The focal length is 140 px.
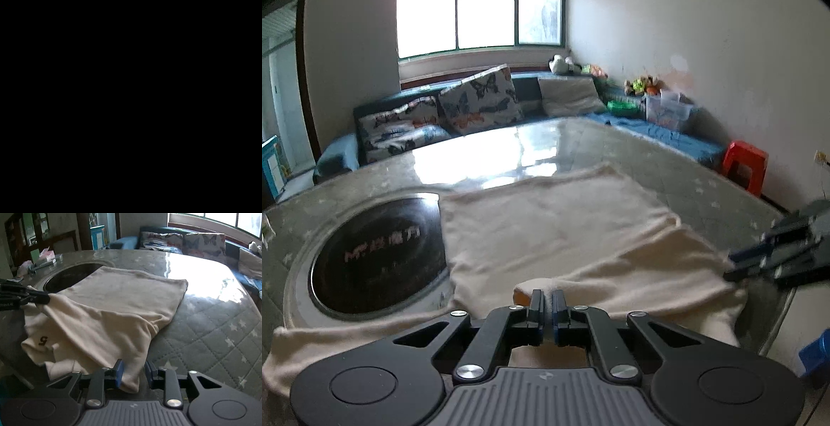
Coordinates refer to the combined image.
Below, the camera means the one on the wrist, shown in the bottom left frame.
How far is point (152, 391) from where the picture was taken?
14.3 centimetres

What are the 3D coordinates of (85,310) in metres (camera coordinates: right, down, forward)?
(-0.079, -0.016, 0.231)

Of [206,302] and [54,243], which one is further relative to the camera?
[54,243]

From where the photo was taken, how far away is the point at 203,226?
6.027 feet

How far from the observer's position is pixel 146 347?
0.533 feet

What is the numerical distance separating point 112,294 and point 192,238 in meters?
1.84

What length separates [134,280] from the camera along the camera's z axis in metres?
0.34

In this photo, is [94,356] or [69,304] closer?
[94,356]

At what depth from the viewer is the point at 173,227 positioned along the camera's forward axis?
67.80 inches

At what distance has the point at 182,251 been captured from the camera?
165.6 centimetres

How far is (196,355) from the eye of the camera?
0.18m

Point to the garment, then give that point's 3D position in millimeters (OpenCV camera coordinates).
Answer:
(115, 305), at (-30, -27, 269)

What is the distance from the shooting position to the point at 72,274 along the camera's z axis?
1.467 ft

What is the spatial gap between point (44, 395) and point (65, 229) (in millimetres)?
2971

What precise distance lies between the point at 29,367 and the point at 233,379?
0.32 m

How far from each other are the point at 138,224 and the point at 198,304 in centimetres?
211.1

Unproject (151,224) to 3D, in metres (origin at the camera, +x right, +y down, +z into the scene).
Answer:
(0.304, -1.490, 1.729)

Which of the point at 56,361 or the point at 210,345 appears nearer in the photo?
the point at 56,361
